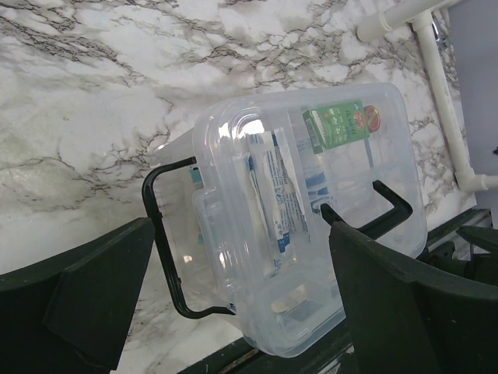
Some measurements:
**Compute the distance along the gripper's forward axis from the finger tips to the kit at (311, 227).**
approximately 34 millimeters

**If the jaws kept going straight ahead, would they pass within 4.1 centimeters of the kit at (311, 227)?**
no

